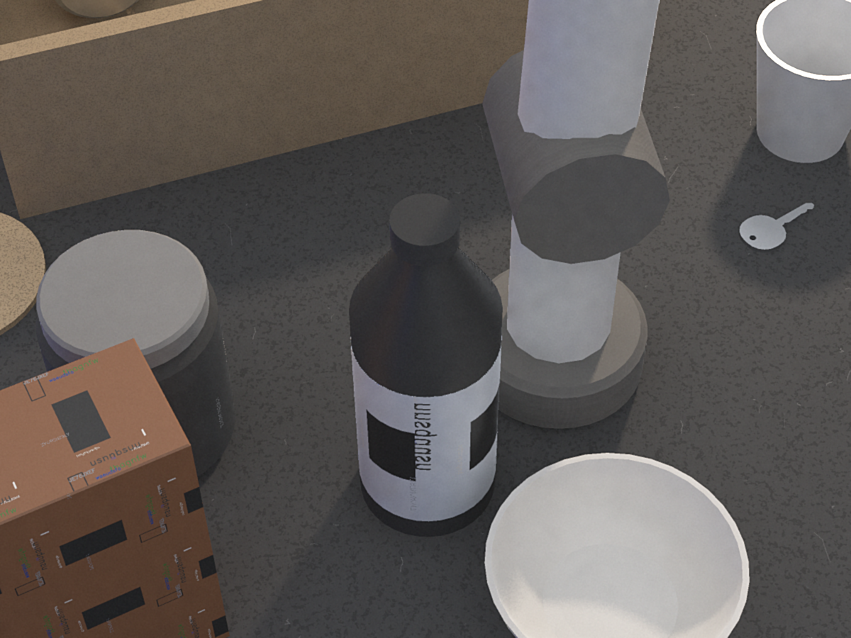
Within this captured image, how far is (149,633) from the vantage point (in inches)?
30.26

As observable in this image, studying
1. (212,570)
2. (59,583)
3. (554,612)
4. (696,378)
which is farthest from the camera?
(696,378)

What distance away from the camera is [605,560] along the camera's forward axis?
2.713 feet

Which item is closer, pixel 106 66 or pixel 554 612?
pixel 554 612

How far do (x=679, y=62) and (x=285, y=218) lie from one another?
0.909 ft

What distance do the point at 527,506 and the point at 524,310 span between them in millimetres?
101

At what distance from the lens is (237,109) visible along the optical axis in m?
0.972

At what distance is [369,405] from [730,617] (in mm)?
193

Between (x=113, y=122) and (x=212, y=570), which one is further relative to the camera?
(x=113, y=122)

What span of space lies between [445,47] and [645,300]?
196 mm

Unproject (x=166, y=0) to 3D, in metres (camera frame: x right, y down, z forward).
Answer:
(-0.170, -0.209, 1.096)

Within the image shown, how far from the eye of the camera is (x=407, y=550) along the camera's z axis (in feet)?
2.742

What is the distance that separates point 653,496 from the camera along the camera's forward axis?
82.5 cm

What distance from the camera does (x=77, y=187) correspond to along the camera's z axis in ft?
3.200

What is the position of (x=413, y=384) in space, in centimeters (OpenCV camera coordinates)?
(-0.6, 2.9, 74.2)

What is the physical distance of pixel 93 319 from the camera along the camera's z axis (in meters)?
0.784

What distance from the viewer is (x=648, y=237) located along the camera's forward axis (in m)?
0.966

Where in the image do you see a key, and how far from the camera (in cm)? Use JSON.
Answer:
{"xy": [769, 230], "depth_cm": 96.5}

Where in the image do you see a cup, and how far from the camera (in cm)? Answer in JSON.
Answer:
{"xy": [798, 98], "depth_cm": 95.5}
